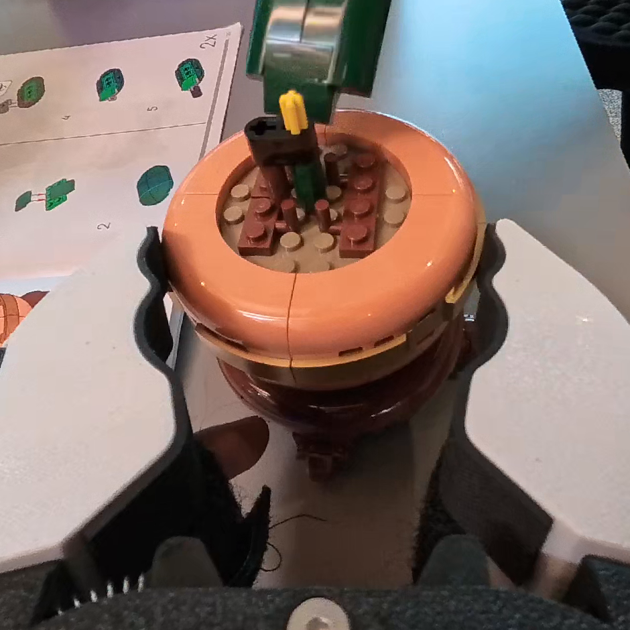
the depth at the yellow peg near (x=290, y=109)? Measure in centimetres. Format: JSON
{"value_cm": 11.2}
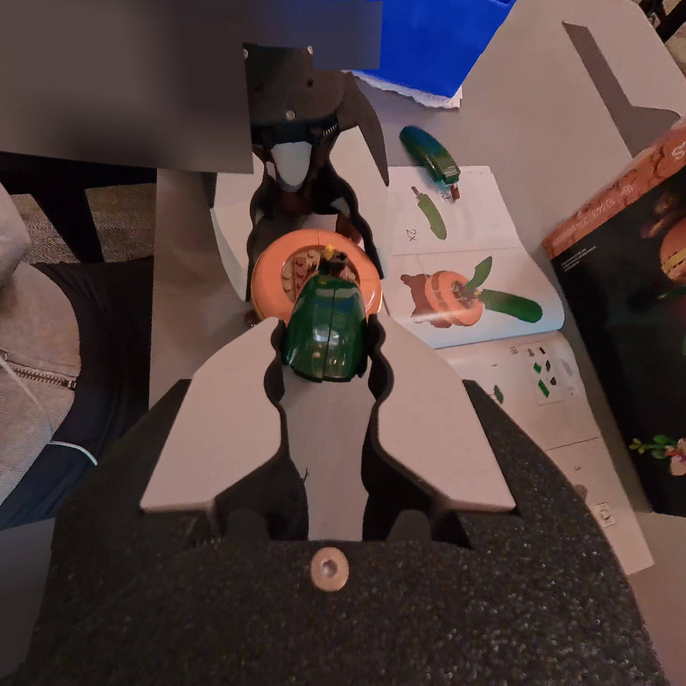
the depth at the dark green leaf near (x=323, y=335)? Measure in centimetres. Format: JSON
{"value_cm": 11.5}
